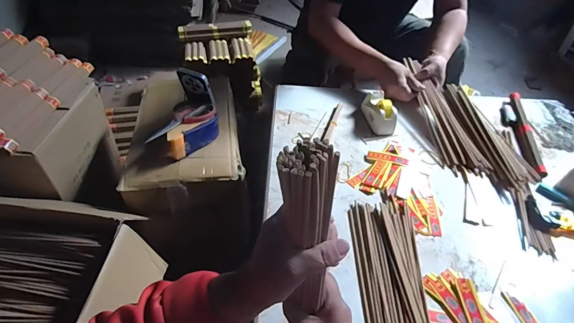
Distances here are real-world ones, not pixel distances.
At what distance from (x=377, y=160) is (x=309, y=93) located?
11.58 inches

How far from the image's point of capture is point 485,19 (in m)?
2.288

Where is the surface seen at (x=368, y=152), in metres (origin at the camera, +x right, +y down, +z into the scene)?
(0.182, -0.020, 0.759)

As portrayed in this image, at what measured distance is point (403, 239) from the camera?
1.985ft

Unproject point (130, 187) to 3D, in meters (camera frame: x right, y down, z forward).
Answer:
(-0.339, 0.057, 0.708)

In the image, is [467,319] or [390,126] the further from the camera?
[390,126]

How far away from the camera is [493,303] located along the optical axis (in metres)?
0.538

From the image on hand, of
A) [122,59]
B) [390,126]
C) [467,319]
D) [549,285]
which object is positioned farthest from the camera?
[122,59]

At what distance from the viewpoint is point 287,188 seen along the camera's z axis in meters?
0.248

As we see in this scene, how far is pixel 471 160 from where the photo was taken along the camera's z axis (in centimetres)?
75.2

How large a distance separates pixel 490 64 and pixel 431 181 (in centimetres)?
149.5

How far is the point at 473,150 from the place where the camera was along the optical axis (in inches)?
30.28

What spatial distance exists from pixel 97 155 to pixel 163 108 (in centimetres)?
27.4

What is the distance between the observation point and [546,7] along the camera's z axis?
2.174 meters

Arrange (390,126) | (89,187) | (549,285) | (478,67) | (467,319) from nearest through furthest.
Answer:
(467,319)
(549,285)
(390,126)
(89,187)
(478,67)

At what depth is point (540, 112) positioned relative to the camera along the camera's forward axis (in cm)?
90.4

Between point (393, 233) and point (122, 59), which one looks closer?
point (393, 233)

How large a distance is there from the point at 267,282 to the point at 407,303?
1.054 feet

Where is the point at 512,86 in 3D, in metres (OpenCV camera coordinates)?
(1.151, -0.382, 1.776)

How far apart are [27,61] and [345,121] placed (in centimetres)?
80.3

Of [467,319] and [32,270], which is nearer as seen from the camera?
[467,319]

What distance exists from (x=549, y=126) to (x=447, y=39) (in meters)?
0.348

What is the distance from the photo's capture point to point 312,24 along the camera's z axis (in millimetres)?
998
